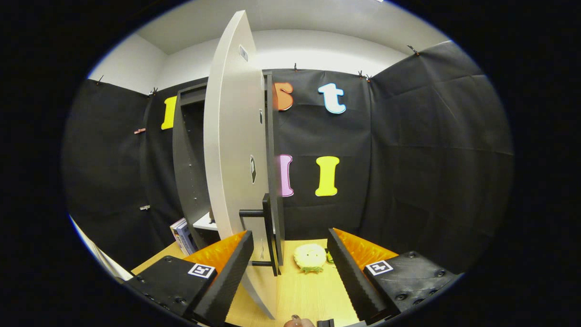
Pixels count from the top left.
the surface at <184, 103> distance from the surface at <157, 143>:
708 millimeters
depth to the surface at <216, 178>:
156 millimeters
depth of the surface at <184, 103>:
483 millimeters
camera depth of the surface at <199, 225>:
517 millimeters
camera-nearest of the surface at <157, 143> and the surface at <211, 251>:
the surface at <211, 251>
